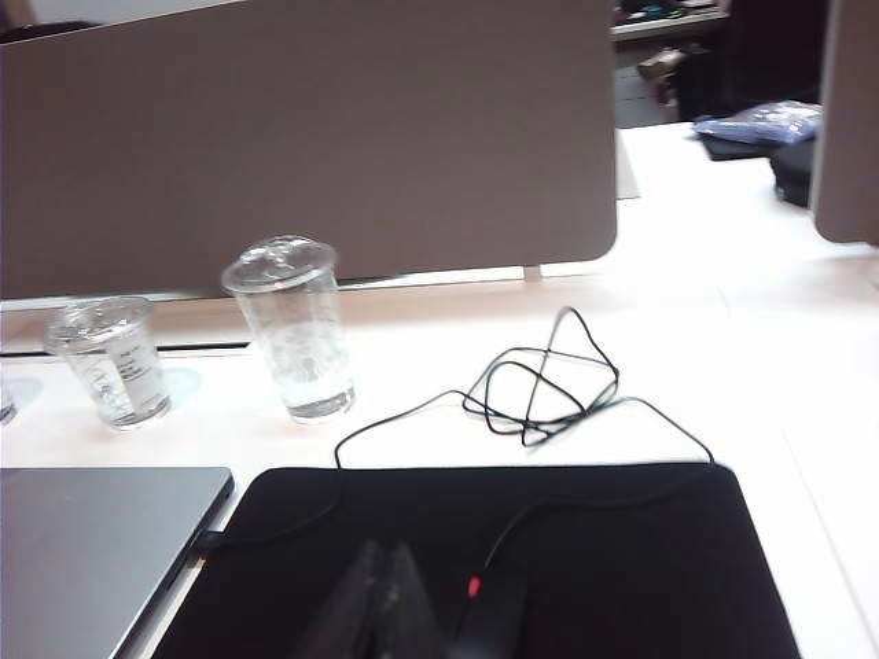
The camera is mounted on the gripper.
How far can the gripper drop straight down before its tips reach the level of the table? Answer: 24.4 cm
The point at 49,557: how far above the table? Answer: 1.7 cm
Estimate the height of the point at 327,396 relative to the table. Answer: 2.4 cm
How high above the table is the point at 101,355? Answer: 8.5 cm
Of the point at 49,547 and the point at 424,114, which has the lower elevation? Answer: the point at 49,547
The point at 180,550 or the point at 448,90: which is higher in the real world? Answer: the point at 448,90
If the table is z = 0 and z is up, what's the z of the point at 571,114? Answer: 19.4 cm
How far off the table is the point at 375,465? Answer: 0.0 cm
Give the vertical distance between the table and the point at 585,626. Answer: 0.0 cm
